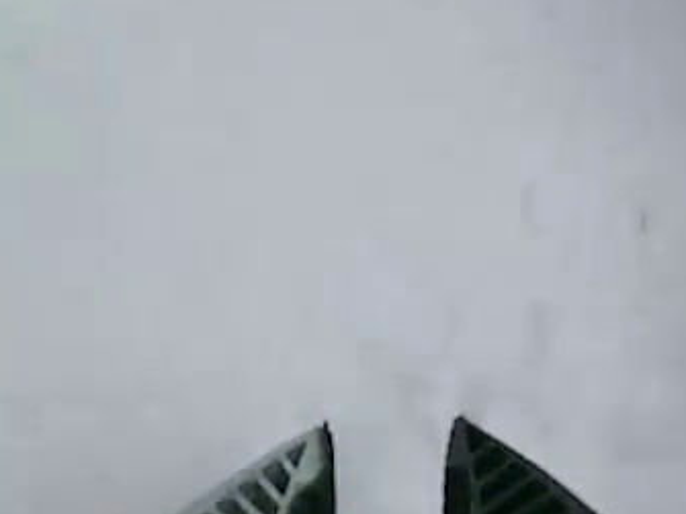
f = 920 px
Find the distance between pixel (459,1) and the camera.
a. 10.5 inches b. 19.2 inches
a
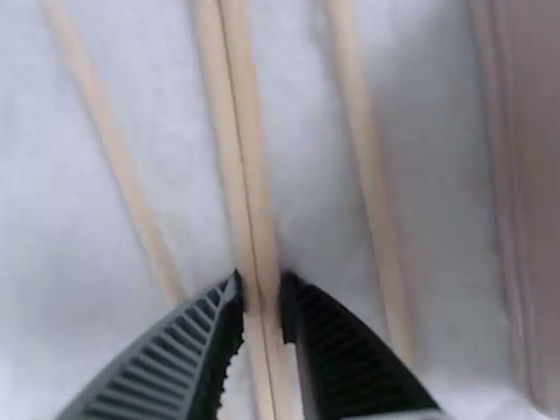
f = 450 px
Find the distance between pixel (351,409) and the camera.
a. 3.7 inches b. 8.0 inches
a
